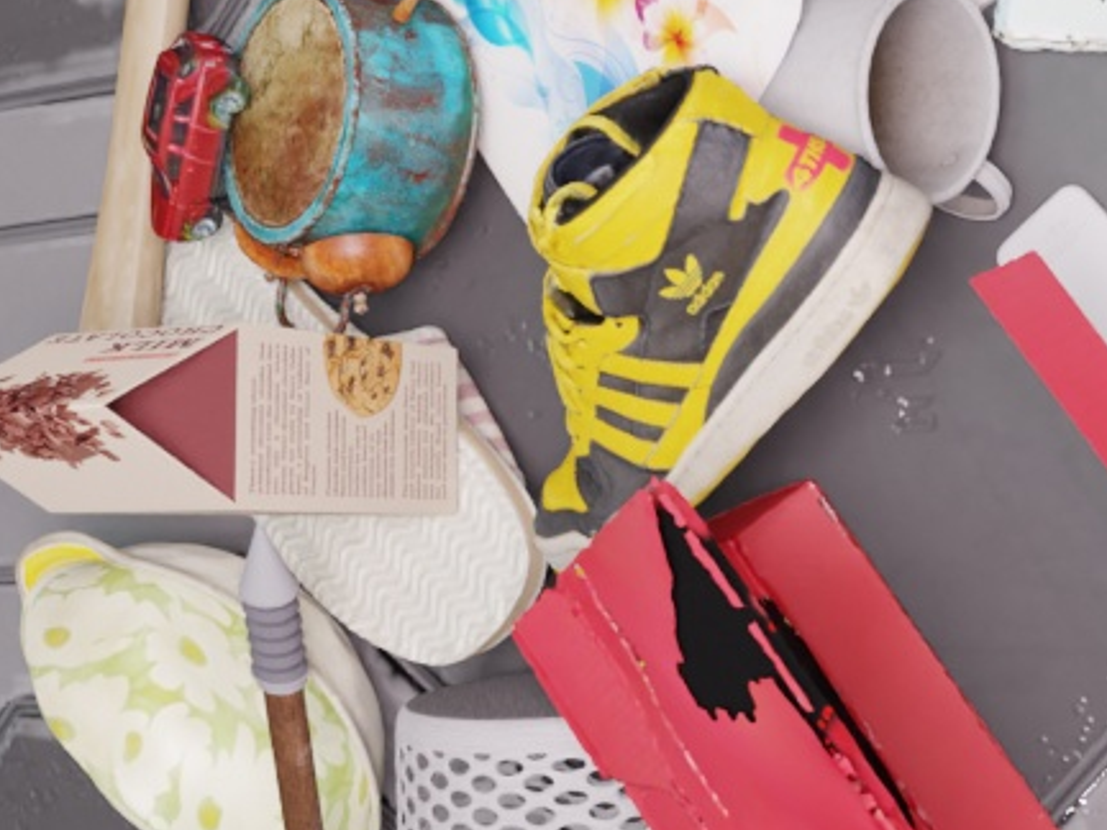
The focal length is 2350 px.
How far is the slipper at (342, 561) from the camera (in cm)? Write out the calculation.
Opposite edges: (230, 232), (431, 668)
True size parallel to the image plane ~ 21.3 cm
Size in pixels = sqrt((431 - 230)**2 + (668 - 232)**2) = 480 px
Depth = focal length * true size / size in pixels = 2350 * 21.3 / 480 = 104.3 cm
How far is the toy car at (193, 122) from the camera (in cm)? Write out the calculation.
Opposite edges: (209, 34), (164, 240)
True size parallel to the image plane ~ 9.0 cm
Size in pixels = sqrt((209 - 164)**2 + (240 - 34)**2) = 211 px
Depth = focal length * true size / size in pixels = 2350 * 9.0 / 211 = 100.2 cm
